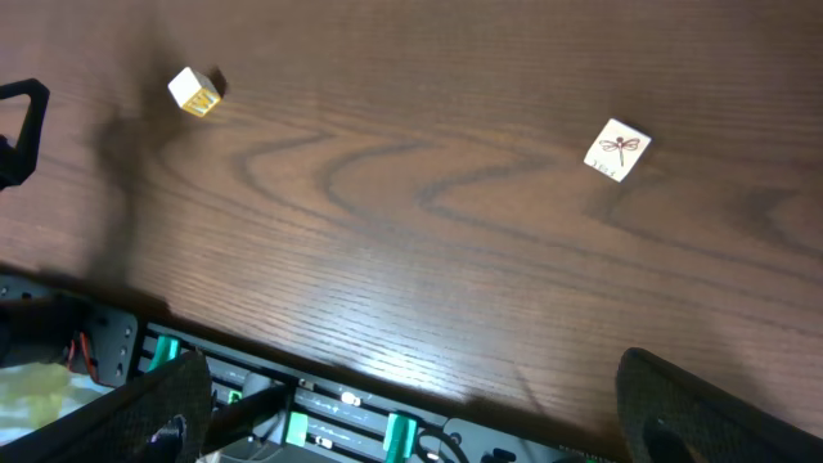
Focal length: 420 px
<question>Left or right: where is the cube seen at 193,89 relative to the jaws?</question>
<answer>left</answer>
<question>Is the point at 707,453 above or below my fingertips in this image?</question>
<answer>below</answer>
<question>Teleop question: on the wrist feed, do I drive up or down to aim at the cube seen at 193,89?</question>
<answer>up</answer>
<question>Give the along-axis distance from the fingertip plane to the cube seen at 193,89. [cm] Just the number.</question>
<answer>34.7</answer>
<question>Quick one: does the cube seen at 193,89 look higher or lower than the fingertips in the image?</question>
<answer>higher</answer>
